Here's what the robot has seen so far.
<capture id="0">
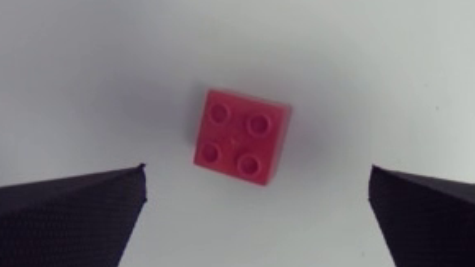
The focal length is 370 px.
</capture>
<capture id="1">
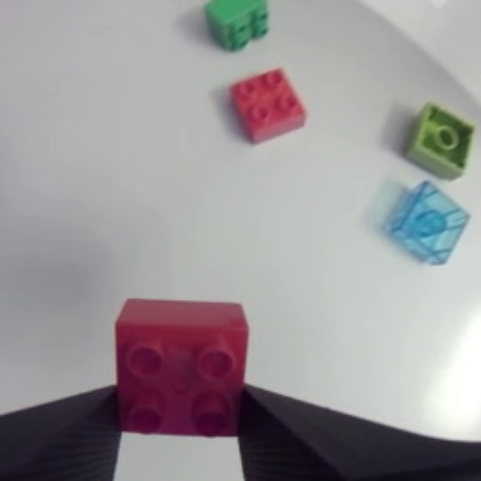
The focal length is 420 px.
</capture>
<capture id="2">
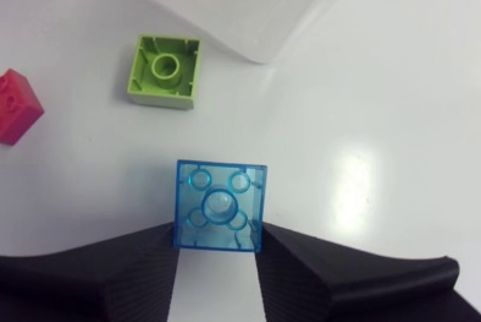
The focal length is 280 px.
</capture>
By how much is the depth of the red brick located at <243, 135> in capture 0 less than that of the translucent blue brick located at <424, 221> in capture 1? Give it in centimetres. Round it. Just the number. 4
